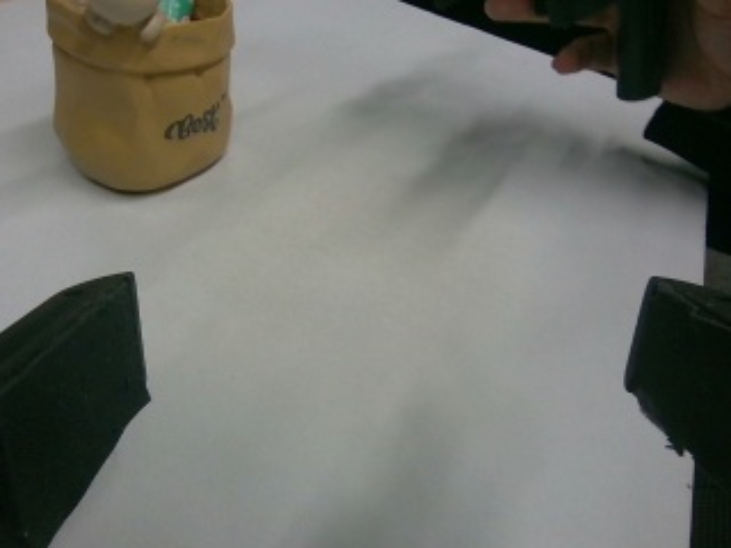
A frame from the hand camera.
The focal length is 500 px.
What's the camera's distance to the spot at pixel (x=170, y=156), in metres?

~0.226 metres.

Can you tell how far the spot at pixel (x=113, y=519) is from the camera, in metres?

~0.136 metres.

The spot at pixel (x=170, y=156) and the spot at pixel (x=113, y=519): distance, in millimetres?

~155 millimetres.

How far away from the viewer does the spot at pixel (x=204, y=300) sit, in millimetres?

~198 millimetres.

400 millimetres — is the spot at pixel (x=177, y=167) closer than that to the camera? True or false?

True.

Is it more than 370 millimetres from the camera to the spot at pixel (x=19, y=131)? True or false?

False.

